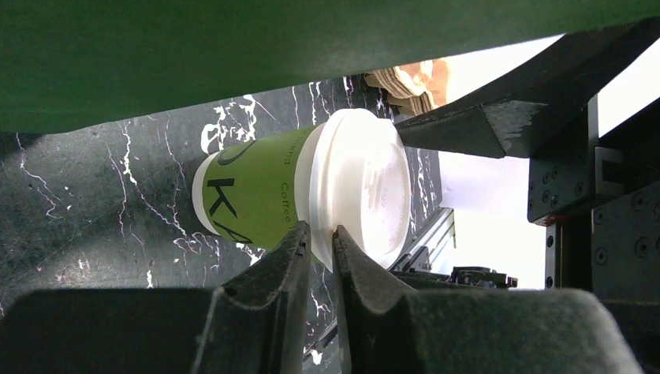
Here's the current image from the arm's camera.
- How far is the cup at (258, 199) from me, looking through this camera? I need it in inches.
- 6.6 in.
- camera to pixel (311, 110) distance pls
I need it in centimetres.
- 32.7 cm.
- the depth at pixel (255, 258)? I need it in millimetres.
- 263 mm.
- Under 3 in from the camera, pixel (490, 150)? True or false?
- False.
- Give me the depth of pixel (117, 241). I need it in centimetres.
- 17.8 cm.
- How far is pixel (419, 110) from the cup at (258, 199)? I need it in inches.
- 13.0 in.
